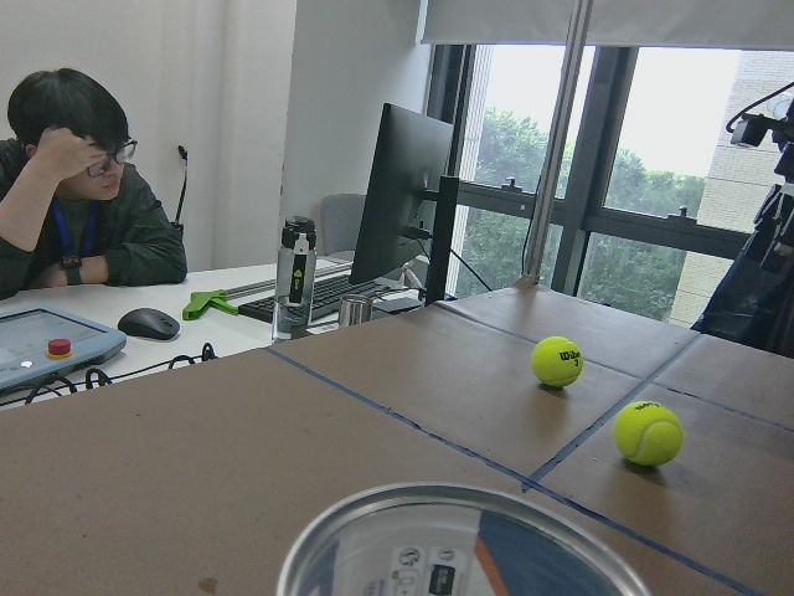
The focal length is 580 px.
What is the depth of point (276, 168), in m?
2.332
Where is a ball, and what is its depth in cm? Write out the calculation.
Position in the image: (649, 433)
Endpoints: (649, 401), (649, 466)
Span in pixels = 466 - 401 = 65 px
Real span: about 6.5 cm
Distance = focal length * real span / span in pixels = 580 * 6.5 / 65 = 58.0 cm
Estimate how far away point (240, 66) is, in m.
2.359
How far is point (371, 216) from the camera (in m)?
1.007
